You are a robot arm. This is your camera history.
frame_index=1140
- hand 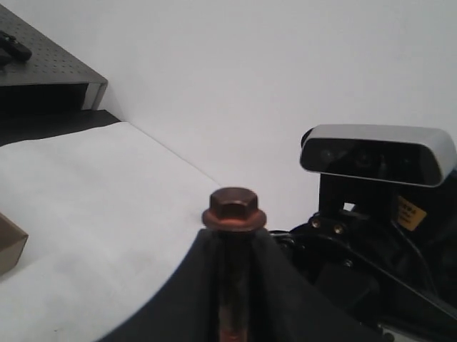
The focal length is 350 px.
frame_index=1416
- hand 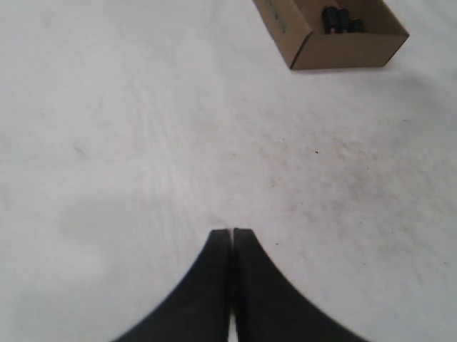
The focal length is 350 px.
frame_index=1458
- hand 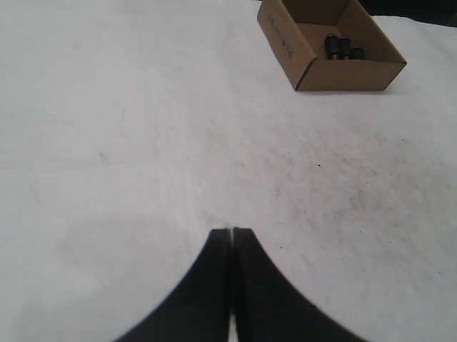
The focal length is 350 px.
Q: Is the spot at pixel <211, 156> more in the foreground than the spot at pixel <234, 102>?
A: Yes
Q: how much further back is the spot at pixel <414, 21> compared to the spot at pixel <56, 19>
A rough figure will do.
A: About 27 cm
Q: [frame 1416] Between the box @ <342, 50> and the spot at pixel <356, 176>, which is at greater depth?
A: The box @ <342, 50>
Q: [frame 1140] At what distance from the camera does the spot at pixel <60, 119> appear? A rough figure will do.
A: About 69 cm
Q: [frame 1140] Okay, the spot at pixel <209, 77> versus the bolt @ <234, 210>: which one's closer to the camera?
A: The bolt @ <234, 210>
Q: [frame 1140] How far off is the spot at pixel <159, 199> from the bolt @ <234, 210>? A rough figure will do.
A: About 54 cm
